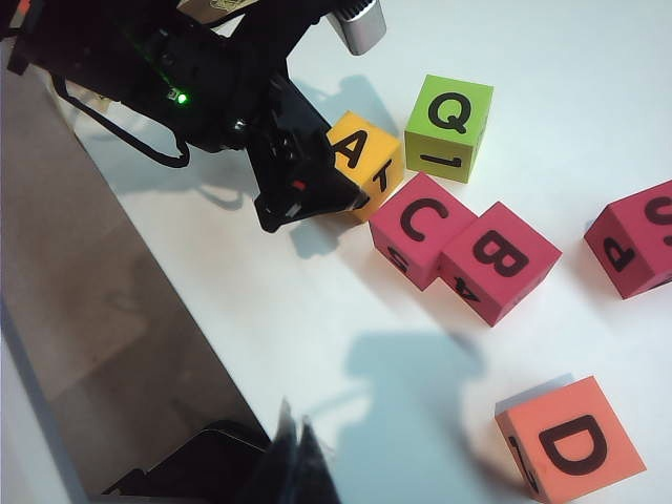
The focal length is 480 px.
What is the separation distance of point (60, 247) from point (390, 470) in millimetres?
1306

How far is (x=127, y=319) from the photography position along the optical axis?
1.21 metres

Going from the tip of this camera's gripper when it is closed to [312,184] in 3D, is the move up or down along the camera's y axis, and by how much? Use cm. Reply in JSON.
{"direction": "up", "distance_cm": 7.6}

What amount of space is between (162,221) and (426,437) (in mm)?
271

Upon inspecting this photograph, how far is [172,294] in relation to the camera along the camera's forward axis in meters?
1.21

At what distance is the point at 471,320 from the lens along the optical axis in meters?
0.33

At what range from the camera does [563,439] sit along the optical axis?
0.25 meters

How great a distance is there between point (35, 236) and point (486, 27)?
1365mm

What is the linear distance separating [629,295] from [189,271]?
12.49 inches

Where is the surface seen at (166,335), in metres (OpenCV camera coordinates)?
(-0.432, 0.209, 1.179)

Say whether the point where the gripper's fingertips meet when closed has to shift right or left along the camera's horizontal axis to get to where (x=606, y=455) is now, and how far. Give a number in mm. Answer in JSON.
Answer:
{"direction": "right", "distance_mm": 144}

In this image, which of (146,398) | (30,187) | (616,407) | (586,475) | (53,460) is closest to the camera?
(586,475)

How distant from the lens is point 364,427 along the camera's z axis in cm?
31.7

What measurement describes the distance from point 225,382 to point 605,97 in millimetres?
973

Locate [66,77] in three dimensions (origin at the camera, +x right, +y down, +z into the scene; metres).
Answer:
(-0.128, -0.081, 0.223)

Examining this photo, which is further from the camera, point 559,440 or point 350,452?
point 350,452

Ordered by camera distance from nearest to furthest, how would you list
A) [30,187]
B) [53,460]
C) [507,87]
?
[53,460], [507,87], [30,187]

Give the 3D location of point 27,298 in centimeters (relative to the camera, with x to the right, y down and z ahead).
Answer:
(-83.9, 12.8, 127.9)

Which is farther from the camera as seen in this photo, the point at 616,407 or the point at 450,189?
the point at 450,189

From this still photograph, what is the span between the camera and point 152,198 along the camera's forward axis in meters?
0.42

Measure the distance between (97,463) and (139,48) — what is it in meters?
1.15

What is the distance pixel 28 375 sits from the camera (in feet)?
1.22

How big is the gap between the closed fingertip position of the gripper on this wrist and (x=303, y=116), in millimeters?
200

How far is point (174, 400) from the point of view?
112.0 centimetres

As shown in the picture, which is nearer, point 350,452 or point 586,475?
point 586,475

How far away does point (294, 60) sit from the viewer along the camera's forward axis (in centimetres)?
44.8

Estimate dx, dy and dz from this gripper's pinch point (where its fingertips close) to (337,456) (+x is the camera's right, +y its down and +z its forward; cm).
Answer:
(0.6, 9.7, 21.7)
